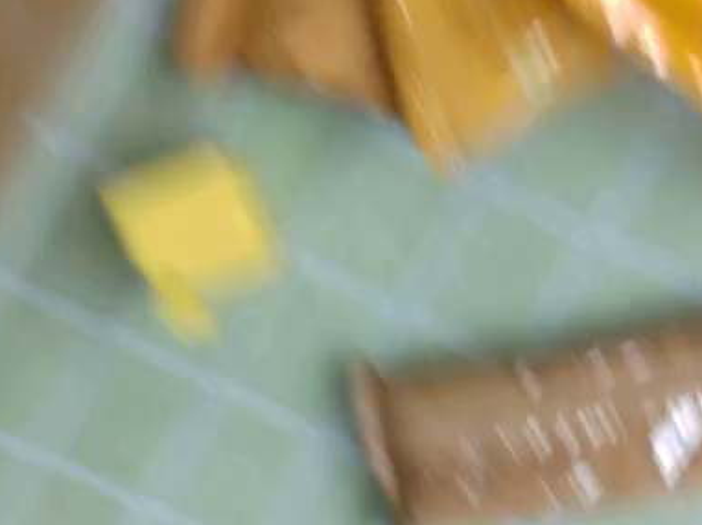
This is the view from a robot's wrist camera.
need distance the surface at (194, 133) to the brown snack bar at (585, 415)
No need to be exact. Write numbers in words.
Fourteen centimetres.

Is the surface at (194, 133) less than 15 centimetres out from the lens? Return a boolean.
False

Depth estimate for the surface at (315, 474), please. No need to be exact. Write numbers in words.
Thirty-four centimetres.

